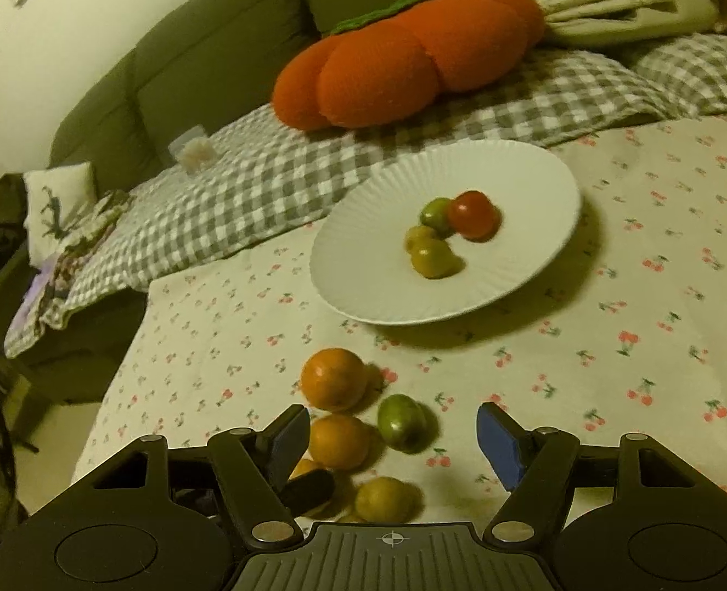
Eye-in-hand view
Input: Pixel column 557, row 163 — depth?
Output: Looks like 0.270m.
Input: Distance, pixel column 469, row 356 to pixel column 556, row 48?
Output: I'd say 0.477m.
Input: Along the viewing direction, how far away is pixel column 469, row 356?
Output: It's roughly 0.238m from the lens.
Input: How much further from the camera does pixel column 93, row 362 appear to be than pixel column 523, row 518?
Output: Estimated 0.776m.
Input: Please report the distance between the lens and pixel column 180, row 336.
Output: Its depth is about 0.425m.
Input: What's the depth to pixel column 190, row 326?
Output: Pixel column 190, row 326 sits about 0.432m away.
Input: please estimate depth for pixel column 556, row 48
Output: Estimated at 0.445m.
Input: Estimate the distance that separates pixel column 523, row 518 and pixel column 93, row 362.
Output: About 1.044m.
